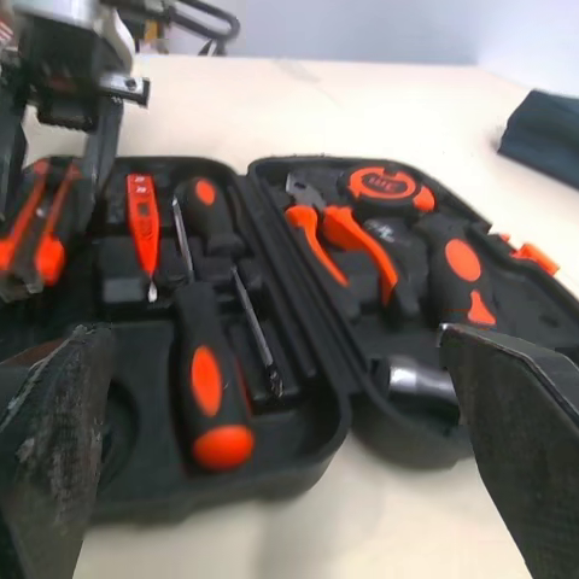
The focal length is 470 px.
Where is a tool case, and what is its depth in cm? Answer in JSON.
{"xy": [331, 346], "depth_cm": 20.4}
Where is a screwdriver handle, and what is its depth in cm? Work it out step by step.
Pixel: (204, 204)
Endpoints: (190, 227), (228, 212)
Span in the image = √((228 - 190)² + (227 - 212)²) = 41 px
Real span ≈ 2.5 cm
Distance from the camera = focal length · real span / span in the image = 470 · 2.5 / 41 = 28.7 cm
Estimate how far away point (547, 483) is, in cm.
6.6
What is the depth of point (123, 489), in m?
0.15
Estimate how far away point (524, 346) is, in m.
0.08
